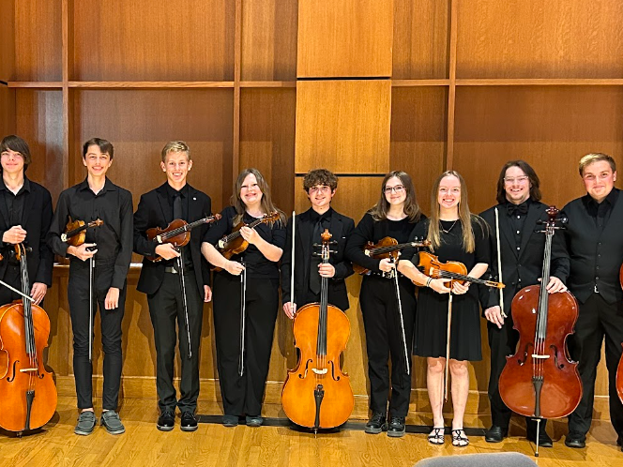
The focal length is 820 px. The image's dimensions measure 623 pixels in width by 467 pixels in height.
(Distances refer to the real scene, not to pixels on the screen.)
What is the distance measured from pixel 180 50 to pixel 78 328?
1724 mm

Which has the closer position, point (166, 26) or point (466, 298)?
point (466, 298)

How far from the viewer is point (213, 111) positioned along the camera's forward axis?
181 inches

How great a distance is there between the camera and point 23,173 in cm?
376

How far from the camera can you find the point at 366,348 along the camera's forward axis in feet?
13.5

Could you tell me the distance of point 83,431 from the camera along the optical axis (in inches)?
145

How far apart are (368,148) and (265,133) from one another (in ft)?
2.28

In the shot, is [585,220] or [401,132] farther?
[401,132]

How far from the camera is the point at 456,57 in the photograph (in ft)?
14.9

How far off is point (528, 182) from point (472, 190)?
0.77 metres

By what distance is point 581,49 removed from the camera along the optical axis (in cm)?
458

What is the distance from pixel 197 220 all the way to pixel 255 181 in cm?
33

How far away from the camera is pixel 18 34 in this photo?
4480mm

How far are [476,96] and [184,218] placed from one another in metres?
1.77

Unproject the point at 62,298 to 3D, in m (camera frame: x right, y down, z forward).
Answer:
(-1.34, 0.35, 4.32)

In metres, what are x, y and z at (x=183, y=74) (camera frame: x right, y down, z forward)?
(-0.72, -0.89, 4.58)

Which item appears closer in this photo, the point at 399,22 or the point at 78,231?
the point at 78,231

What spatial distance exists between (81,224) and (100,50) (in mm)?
1376

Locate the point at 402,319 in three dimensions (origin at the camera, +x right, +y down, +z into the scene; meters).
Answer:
(0.41, 0.39, 3.85)

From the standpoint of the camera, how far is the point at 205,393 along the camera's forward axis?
444 centimetres

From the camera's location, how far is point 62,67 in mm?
4418
